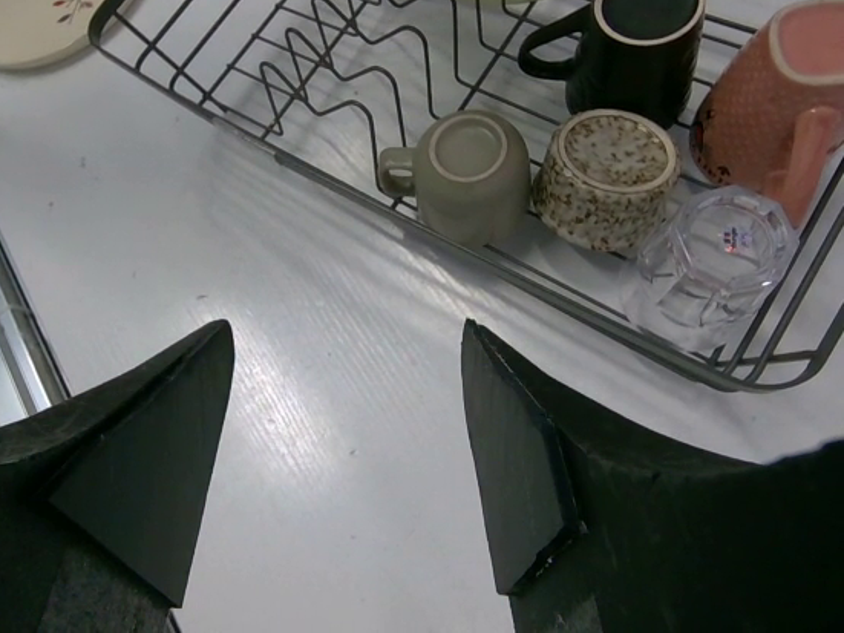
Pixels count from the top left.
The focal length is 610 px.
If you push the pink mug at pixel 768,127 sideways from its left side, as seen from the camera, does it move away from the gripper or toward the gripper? Away from the gripper
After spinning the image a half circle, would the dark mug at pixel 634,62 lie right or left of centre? Left
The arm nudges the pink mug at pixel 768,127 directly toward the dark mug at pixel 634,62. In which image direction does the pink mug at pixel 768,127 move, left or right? Left
